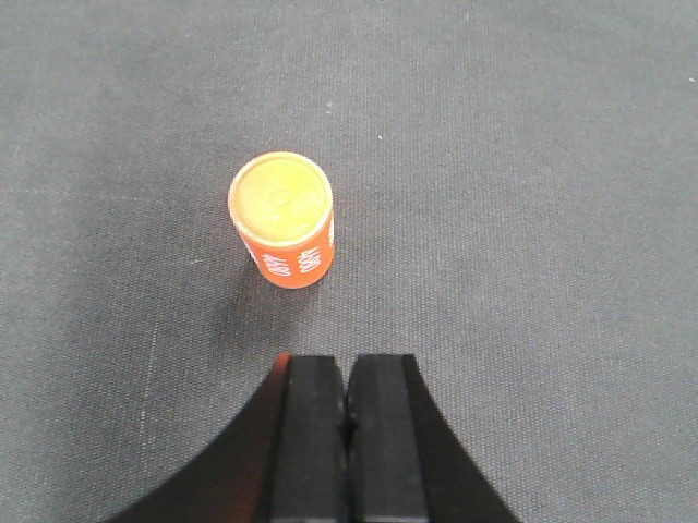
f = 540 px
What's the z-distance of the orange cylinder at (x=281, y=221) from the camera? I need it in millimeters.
232
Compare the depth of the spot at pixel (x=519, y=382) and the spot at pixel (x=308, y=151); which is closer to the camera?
spot at pixel (x=519, y=382)
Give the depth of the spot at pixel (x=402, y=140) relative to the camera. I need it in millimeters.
322
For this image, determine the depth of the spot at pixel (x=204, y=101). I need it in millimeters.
335
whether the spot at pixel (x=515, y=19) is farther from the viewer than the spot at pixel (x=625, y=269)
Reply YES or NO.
YES
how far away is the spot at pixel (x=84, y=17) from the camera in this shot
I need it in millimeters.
359
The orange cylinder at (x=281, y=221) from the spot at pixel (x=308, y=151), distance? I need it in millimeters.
99
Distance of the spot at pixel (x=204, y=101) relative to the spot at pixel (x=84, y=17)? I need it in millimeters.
107
